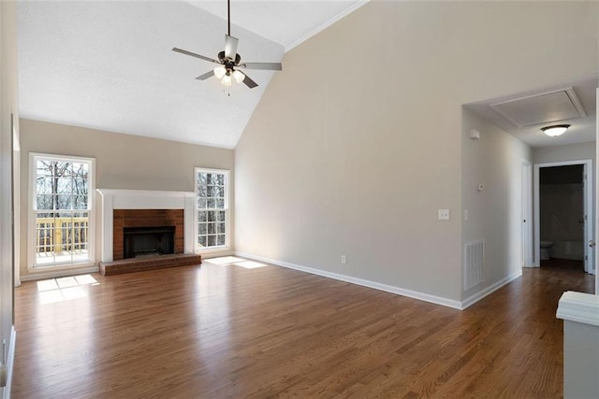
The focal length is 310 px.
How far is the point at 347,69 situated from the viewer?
193 inches

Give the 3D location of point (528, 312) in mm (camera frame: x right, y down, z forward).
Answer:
(2634, 1303, 3562)

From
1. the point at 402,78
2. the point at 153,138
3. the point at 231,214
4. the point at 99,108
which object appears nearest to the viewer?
the point at 402,78

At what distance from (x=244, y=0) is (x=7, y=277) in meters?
4.31

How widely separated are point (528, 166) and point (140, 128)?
759 cm

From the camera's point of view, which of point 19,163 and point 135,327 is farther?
point 19,163

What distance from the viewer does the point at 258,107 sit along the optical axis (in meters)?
6.73

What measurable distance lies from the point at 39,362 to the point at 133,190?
13.5ft

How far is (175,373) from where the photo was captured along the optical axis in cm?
231

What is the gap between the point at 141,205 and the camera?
20.4 ft

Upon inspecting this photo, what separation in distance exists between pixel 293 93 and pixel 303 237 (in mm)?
2736

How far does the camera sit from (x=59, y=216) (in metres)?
5.47

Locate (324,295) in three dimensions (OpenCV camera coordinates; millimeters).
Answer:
(340, 1321, 4242)

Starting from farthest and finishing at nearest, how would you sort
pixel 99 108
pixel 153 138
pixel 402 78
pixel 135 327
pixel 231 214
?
pixel 231 214 → pixel 153 138 → pixel 99 108 → pixel 402 78 → pixel 135 327

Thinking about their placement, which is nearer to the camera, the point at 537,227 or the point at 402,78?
the point at 402,78

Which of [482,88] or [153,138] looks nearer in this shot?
[482,88]

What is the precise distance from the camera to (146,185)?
6324 millimetres

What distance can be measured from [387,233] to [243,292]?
222 centimetres

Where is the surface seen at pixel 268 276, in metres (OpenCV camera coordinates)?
(-0.55, 1.34, 5.39)

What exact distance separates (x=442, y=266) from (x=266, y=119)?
14.7 ft

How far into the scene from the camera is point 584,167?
555 centimetres

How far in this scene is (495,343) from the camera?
2.81m

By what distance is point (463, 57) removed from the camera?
3.63m
